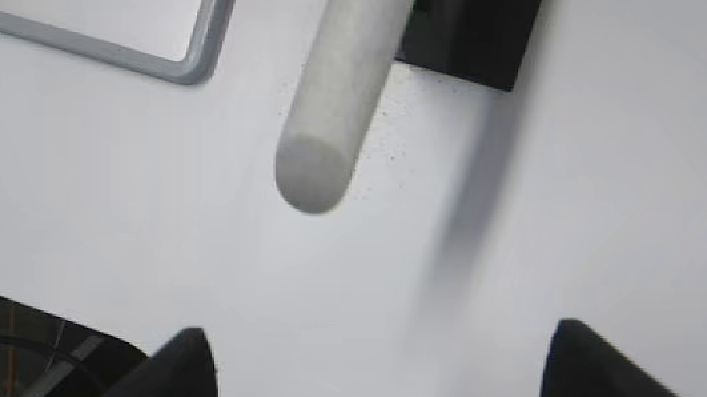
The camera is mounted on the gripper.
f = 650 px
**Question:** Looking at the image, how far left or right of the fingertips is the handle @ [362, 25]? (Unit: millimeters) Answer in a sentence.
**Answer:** It's 3 mm left.

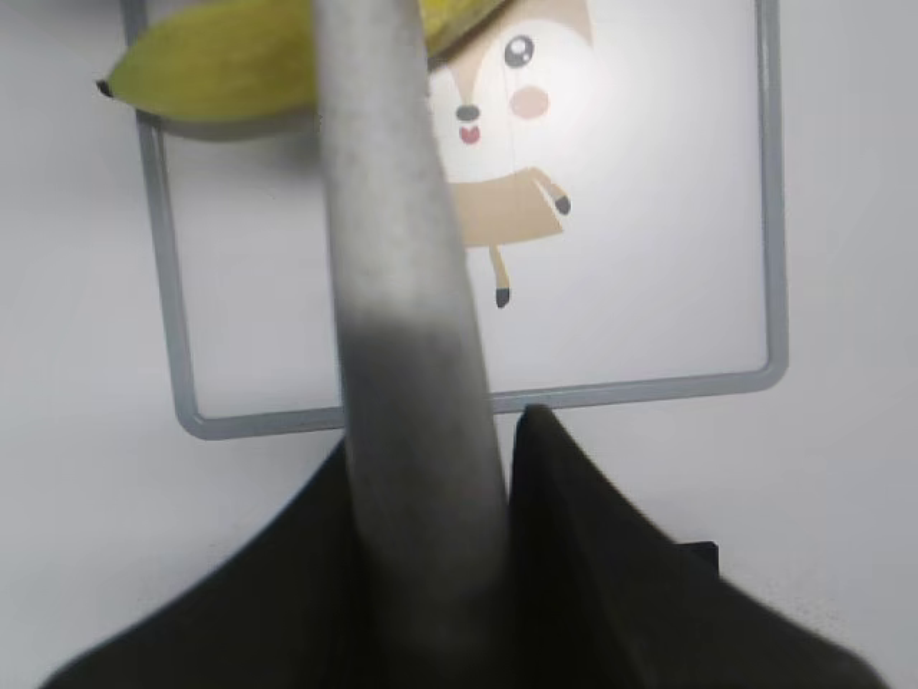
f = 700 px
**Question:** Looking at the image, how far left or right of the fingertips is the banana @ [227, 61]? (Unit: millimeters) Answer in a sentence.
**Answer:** It's 66 mm left.

